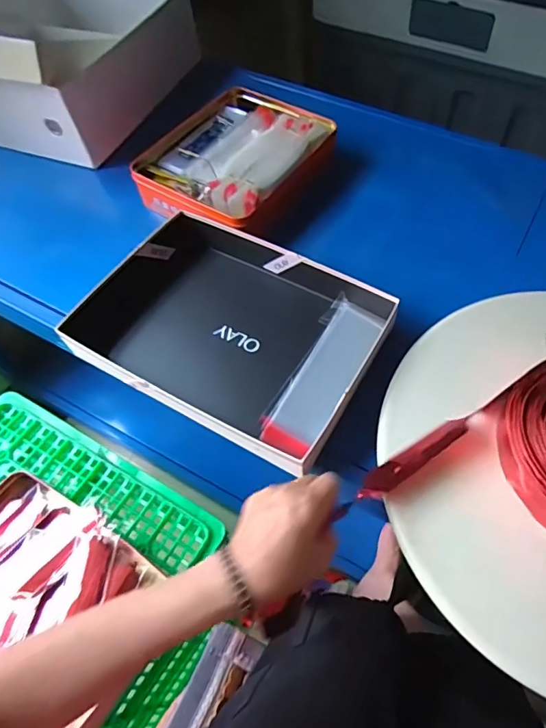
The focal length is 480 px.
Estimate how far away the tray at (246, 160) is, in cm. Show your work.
Opposite edges: (164, 217), (302, 108)
True size ≈ 25.0 cm
Apparent size = √((302 − 164)² + (217 − 108)²) = 176 px
Depth = focal length × true size / apparent size = 480 × 25.0 / 176 = 68.2 cm
